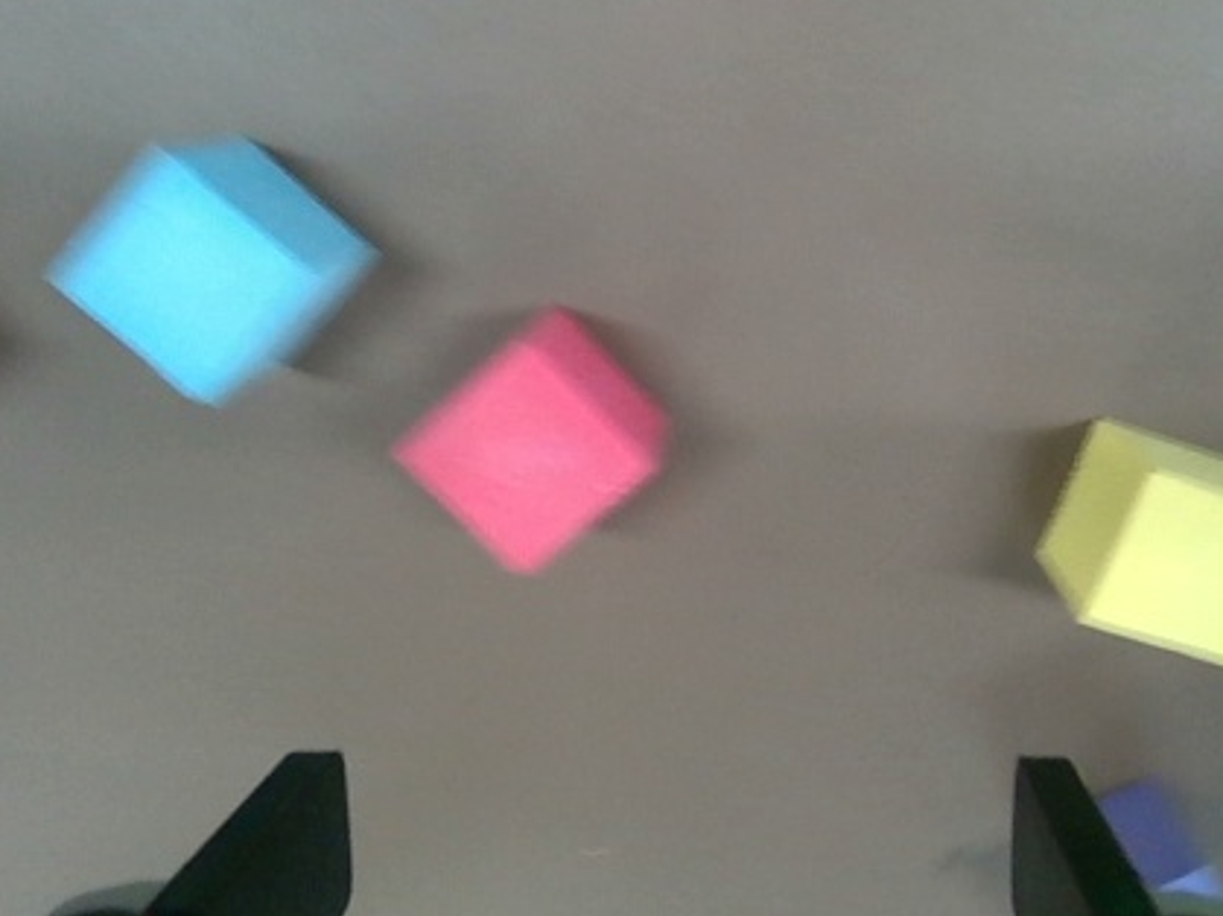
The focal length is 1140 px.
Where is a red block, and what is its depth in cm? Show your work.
Pixel: (535, 439)
Opposite edges: (462, 521), (623, 368)
Apparent size = √((623 - 462)² + (521 - 368)²) = 222 px
Actual size ≈ 8.0 cm
Depth = focal length × actual size / apparent size = 1140 × 8.0 / 222 = 41.1 cm
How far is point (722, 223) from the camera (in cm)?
41.9
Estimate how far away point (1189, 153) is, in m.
0.41
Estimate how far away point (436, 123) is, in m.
0.41
